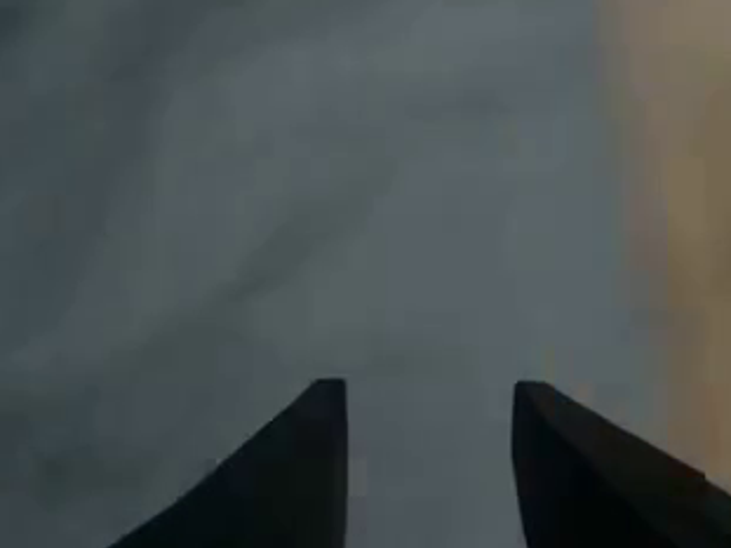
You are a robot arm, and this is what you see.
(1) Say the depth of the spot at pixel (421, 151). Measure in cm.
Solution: 17.9 cm
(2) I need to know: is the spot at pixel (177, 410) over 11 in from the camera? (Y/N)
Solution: N
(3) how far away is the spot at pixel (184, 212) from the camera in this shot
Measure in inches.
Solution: 5.8 in
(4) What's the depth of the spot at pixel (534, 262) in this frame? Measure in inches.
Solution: 7.3 in
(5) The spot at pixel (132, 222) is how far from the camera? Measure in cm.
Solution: 14.3 cm
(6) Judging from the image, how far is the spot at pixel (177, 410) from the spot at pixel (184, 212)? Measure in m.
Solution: 0.038 m
